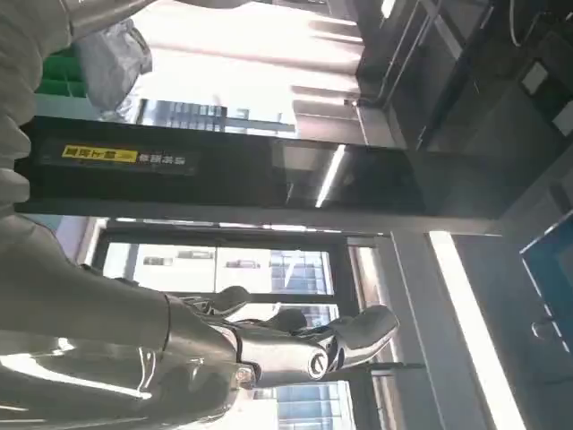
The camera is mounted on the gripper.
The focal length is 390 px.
pixel x=127, y=56 camera range (centimetres) = 60.1
distance camera to pixel x=24, y=167 (centimetres) = 49.4
depth at pixel x=124, y=29 (centimetres) = 59.3
range to pixel x=118, y=133 (centimetres) = 55.5
